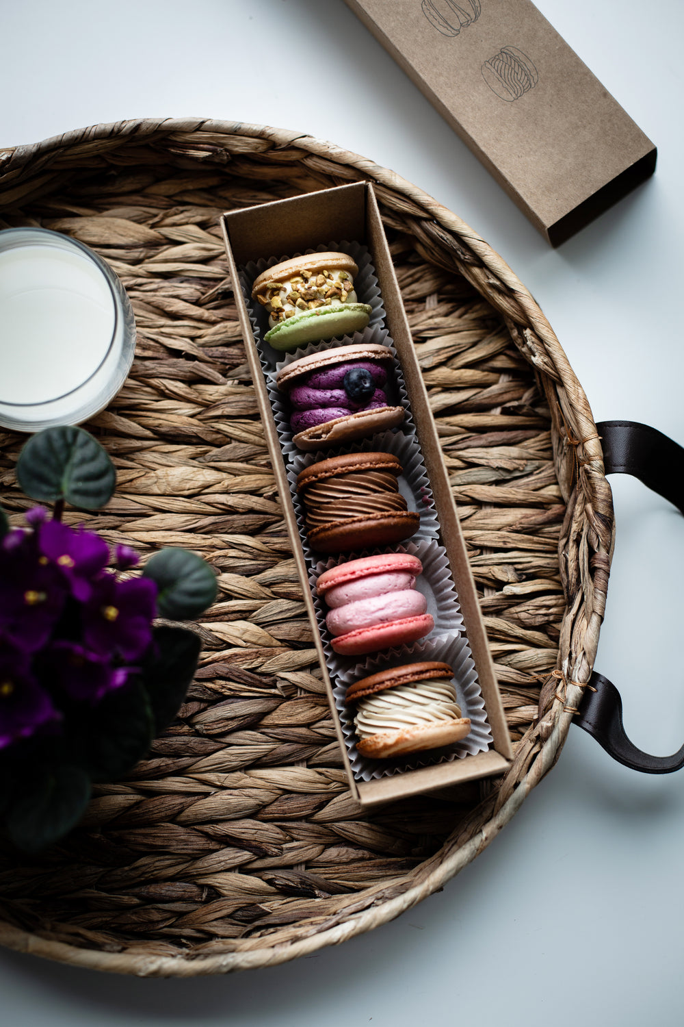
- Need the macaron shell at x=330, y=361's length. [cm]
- 5 cm
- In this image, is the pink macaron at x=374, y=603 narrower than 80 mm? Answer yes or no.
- yes
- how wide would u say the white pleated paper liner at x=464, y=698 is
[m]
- 0.05 m
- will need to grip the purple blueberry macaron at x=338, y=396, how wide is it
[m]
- 0.04 m
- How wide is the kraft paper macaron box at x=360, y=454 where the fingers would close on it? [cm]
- 7 cm
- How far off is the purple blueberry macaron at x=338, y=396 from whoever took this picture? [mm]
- 383 mm
